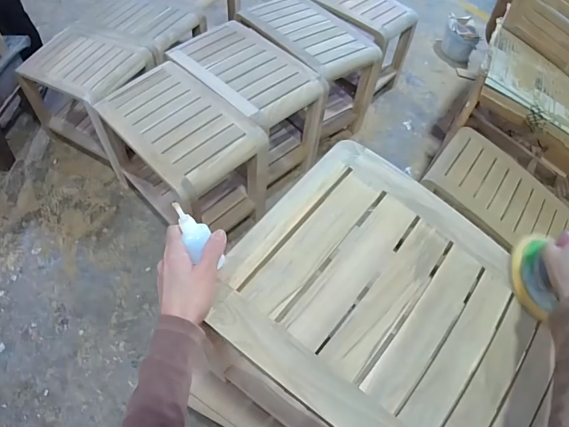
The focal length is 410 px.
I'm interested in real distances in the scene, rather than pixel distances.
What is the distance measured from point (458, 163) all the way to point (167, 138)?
32.91 inches

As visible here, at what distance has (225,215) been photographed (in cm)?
139.1

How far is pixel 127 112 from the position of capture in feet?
3.739

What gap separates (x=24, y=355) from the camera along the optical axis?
3.863 feet

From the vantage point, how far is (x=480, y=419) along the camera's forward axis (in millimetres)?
361

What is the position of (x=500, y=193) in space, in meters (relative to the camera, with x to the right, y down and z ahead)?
(0.643, -0.079, 1.103)

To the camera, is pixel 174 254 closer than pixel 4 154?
Yes

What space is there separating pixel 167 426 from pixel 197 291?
5.19 inches

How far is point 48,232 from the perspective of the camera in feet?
4.661

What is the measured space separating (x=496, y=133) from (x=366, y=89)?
2.354 feet

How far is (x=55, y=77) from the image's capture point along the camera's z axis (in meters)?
1.232

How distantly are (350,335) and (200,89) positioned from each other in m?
1.001

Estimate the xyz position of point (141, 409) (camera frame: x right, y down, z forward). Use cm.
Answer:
(-12.4, 16.8, 31.1)

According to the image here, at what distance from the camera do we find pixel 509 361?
39.8 centimetres

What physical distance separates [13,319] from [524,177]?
1.827m

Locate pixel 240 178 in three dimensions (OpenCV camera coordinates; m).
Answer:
(-0.153, -0.124, 1.420)

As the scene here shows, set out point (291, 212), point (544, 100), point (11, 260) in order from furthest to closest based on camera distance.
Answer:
point (11, 260), point (544, 100), point (291, 212)

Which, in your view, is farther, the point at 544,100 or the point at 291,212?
the point at 544,100

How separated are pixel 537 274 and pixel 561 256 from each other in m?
0.072

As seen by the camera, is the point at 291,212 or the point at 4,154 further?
the point at 4,154

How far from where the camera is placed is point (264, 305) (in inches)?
16.18

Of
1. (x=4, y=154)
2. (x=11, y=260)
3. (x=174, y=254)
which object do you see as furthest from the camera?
(x=4, y=154)

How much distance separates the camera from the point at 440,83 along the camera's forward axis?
1.967m
